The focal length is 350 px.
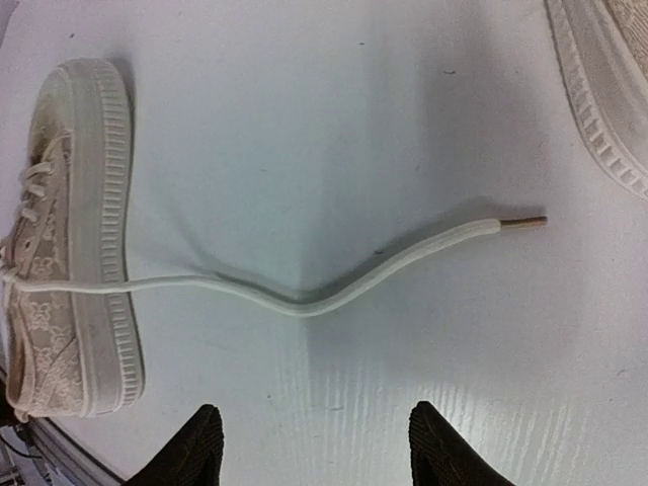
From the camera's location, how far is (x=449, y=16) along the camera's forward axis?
0.118 meters

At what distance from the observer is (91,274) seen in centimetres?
17.9

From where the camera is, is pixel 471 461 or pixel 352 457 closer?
pixel 471 461

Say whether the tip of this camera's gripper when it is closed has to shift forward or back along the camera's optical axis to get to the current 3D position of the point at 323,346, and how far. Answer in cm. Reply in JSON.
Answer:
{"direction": "forward", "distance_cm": 5.5}

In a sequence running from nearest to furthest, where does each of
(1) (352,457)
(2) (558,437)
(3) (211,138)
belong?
1. (2) (558,437)
2. (1) (352,457)
3. (3) (211,138)

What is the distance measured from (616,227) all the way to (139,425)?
0.308 metres

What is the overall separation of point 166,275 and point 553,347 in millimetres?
195

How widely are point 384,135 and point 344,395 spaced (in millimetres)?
112

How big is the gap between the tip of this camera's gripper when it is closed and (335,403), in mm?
58

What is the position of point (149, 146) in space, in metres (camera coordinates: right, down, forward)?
(-0.103, -0.060, 0.193)

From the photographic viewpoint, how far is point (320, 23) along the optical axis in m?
0.143

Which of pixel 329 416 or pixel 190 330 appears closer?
pixel 329 416

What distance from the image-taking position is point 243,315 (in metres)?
0.166

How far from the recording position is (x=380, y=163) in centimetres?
13.5

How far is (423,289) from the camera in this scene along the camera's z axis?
130mm

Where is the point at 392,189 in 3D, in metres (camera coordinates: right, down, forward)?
(0.030, -0.021, 0.133)

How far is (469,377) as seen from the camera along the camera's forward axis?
0.123 m

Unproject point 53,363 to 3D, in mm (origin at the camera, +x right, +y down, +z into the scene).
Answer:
(-149, 68, 150)

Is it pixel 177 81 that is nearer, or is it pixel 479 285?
pixel 479 285

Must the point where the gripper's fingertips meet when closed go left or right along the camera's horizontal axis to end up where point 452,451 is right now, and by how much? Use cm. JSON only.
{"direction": "right", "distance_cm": 2.8}

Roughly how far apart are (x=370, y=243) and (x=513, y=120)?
0.075 meters

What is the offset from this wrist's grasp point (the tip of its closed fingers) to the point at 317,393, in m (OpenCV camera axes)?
(-0.002, 0.018, 0.057)

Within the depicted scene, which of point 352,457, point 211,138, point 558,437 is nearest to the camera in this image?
point 558,437

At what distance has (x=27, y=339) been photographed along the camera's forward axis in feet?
0.476

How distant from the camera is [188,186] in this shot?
0.178m
